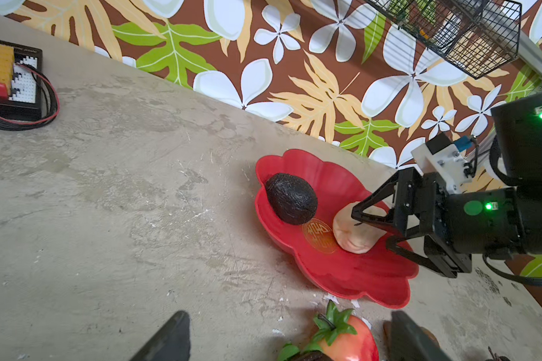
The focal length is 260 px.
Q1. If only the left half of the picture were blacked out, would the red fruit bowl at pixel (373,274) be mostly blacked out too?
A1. no

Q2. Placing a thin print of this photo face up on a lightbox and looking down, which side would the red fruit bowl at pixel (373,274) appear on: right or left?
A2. right

